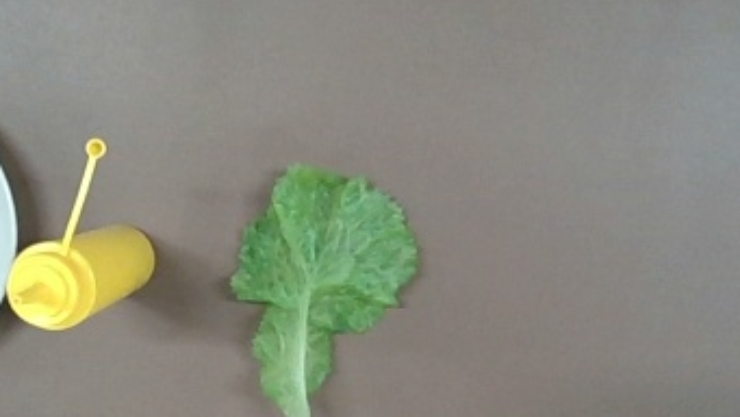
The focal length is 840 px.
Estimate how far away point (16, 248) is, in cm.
57.4
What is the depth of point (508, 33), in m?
0.553
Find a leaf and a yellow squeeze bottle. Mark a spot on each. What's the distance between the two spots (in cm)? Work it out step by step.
Leaf: at (330, 257), depth: about 56.0 cm
Yellow squeeze bottle: at (70, 279), depth: about 43.4 cm
Gap in the image plane: about 13.6 cm
Depth gap = 56.0 - 43.4 = 12.6 cm
Straight-line distance = sqrt(gap in the image plane^2 + depth gap^2) = sqrt(13.6^2 + 12.6^2) = 18.5 cm
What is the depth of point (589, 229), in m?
0.573
